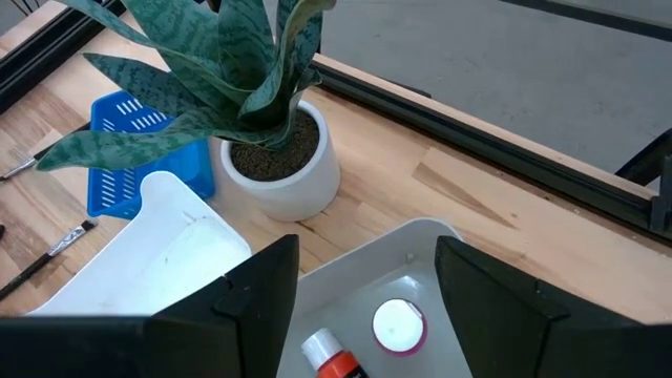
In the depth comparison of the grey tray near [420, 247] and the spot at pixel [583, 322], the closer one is the spot at pixel [583, 322].
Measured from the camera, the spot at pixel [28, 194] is 413 millimeters away.
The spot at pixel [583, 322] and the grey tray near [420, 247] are 215 millimeters apart.
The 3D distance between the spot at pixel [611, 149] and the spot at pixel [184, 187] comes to 1457 millimeters.
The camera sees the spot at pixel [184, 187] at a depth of 286 millimeters.
